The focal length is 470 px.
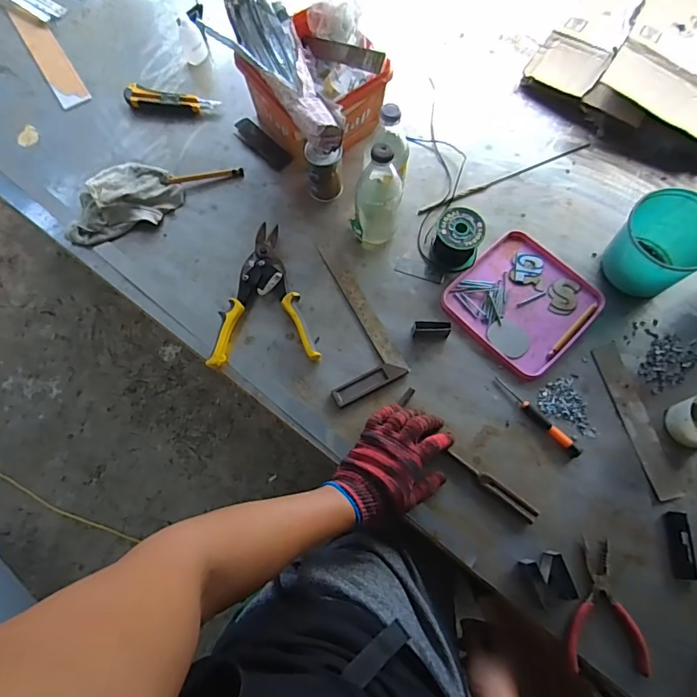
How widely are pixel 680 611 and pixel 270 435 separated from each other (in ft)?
3.424

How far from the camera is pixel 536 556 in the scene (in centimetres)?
58.4

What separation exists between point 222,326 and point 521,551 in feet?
1.640

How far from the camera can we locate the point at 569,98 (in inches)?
32.34

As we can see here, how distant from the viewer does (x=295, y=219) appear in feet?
2.489

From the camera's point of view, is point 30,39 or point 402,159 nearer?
point 402,159

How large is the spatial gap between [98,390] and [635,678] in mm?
1454

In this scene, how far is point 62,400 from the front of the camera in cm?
143.4

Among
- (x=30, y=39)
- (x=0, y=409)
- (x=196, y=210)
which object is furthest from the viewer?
(x=0, y=409)

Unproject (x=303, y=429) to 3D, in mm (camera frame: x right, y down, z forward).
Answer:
(-63, 112, 645)

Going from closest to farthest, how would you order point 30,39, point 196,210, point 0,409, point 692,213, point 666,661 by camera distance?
point 666,661, point 692,213, point 196,210, point 30,39, point 0,409

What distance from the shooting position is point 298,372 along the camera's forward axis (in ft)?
2.221

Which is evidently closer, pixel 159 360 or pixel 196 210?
pixel 196 210

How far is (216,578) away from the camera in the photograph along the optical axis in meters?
0.382

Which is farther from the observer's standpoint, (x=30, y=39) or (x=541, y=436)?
(x=30, y=39)

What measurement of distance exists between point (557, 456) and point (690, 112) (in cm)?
62.0

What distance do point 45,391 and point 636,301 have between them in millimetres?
1569

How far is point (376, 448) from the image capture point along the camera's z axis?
0.593 metres

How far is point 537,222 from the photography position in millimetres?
753

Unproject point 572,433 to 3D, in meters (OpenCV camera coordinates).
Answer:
(0.308, 0.117, 0.640)

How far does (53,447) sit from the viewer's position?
138.2cm

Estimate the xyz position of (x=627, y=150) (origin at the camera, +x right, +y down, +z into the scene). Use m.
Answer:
(0.473, -0.336, 0.789)

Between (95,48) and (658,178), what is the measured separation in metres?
1.047
